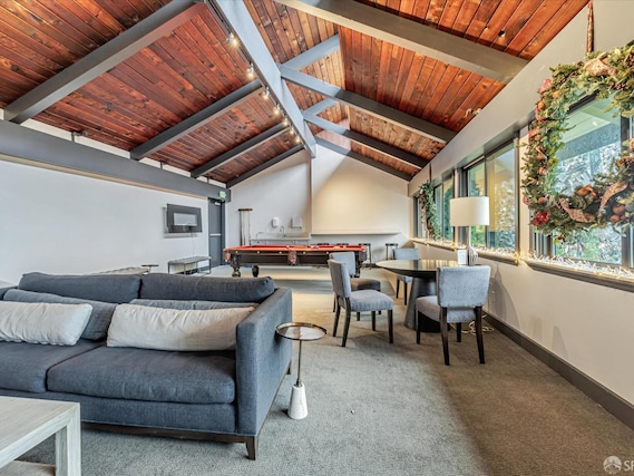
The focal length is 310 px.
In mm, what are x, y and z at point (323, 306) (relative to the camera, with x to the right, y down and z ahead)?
(102, 1038, 4679)

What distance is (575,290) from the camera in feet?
7.19

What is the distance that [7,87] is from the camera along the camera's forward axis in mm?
3540

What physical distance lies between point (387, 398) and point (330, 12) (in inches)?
139

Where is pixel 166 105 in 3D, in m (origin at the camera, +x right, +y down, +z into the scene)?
(-2.46, -2.17, 5.05)

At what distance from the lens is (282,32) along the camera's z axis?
420 cm

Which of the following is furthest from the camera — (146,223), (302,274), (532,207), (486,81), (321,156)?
(321,156)

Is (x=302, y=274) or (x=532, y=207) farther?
(x=302, y=274)

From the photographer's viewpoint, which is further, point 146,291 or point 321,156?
point 321,156

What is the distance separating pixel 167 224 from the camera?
7096 millimetres

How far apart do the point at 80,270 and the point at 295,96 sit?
16.4ft

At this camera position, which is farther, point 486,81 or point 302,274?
point 302,274

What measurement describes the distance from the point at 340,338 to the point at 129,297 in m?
2.02

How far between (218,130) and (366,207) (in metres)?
4.71

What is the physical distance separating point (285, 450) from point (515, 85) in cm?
350

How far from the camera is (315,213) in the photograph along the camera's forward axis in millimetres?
9471

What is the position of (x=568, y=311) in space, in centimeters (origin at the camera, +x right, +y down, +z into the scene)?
(189, 55, 227)

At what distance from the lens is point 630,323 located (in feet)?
5.69

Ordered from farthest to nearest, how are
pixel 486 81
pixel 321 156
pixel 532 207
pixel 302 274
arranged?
1. pixel 321 156
2. pixel 302 274
3. pixel 486 81
4. pixel 532 207

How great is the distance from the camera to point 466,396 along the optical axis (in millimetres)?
2116

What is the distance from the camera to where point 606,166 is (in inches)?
80.0

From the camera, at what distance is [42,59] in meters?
3.38

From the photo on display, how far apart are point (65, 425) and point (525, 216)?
11.9ft
